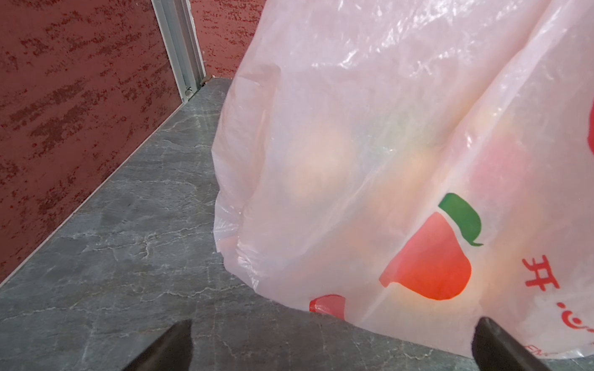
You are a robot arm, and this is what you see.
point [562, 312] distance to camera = 4.0 inches
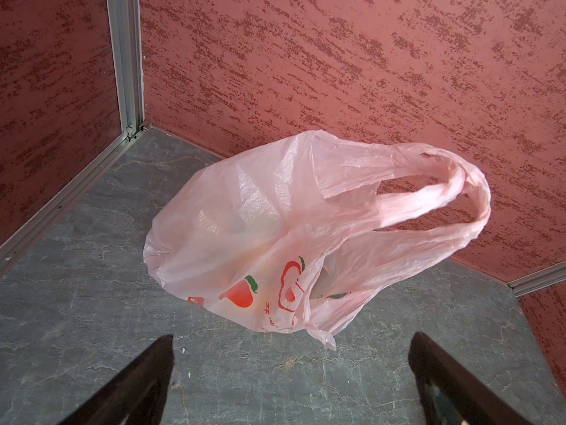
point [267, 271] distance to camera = 11.6 inches
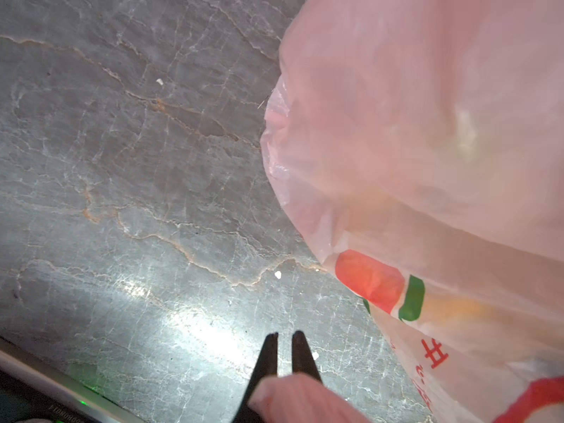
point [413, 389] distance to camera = 9.6 inches
